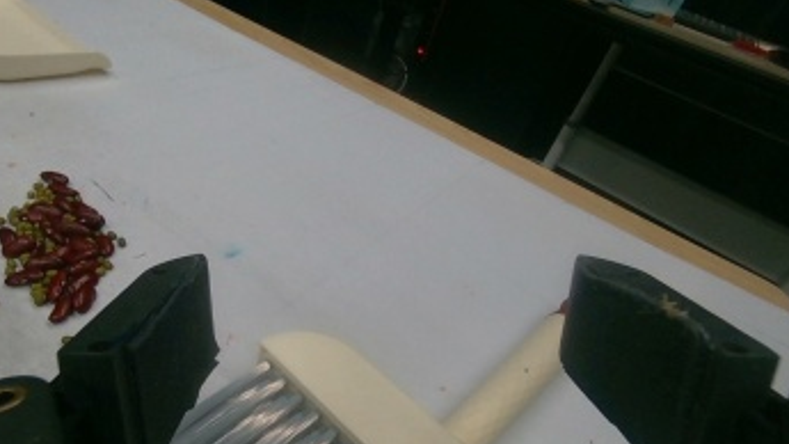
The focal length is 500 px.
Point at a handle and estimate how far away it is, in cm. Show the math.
Position in the image: (490, 410)
Opposite edges: (501, 367), (532, 397)
Apparent span = √((532 − 501)² + (397 − 367)²) = 43 px
Physical span ≈ 2.0 cm
Depth = focal length × physical span ÷ apparent span = 500 × 2.0 ÷ 43 = 23.3 cm
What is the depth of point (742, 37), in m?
1.175
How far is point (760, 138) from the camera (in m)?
1.370
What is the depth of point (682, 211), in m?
1.558
